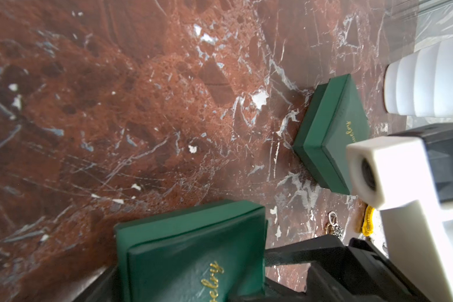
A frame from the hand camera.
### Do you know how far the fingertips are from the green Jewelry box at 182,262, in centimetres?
about 1.8 cm

